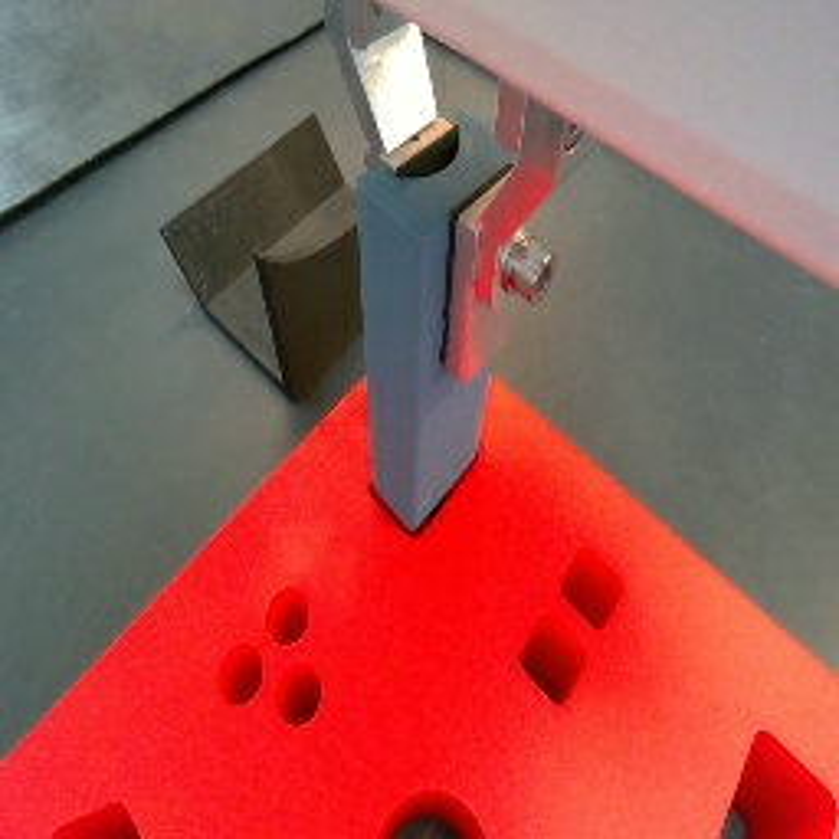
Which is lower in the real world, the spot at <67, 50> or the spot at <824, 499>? spot at <824, 499>
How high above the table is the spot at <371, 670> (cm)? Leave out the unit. 5.0
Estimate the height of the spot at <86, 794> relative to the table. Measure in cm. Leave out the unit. 5.0
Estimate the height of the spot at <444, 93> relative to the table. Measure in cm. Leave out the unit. 0.0
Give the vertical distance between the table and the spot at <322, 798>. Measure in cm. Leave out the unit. 5.0
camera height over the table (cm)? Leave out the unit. 22.0
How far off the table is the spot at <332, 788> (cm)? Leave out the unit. 5.0
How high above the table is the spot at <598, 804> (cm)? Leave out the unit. 5.0
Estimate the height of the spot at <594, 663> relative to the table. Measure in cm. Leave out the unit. 5.0
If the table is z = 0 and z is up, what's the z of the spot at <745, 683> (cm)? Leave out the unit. 5.0
